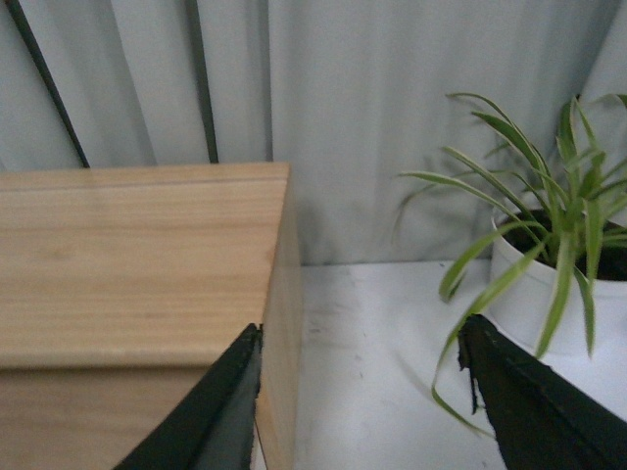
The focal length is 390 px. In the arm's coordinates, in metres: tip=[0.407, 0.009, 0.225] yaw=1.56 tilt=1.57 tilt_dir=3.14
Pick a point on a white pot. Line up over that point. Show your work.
White pot: pixel (530, 295)
Spot straight below the gripper: below the image
Gap right in the image: about 0.223 m
Gap up in the image: about 0.271 m
Image right, in the arm's axes = (cos(yaw), sin(yaw)) = (cos(1.56), sin(1.56)) = (0.011, 1.000)
Image up, in the arm's axes = (-sin(yaw), cos(yaw)) = (-1.000, 0.011)
Move = gap right * image right + gap up * image up = 0.223 * (0.011, 1.000) + 0.271 * (-1.000, 0.011) = (-0.269, 0.226) m
Goal = tip + move = (0.407, 0.009) + (-0.269, 0.226) = (0.138, 0.235) m
Length of the move = sqrt((-0.269)^2 + 0.226^2) = 0.351 m
Lined up before moving (within 0.02 m)? 0.351 >= 0.02, so no
